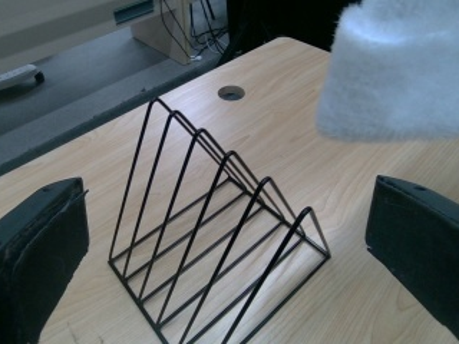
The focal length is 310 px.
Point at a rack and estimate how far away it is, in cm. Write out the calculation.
Position in the image: (195, 268)
Edge pixels: (125, 191), (280, 307)
Size in the image = sqrt((280 - 125)**2 + (307 - 191)**2) = 194 px
Actual size ~ 23.6 cm
Depth = focal length * actual size / size in the image = 310 * 23.6 / 194 = 37.7 cm
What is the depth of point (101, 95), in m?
1.64
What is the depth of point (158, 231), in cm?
37.9
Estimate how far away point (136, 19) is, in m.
1.49
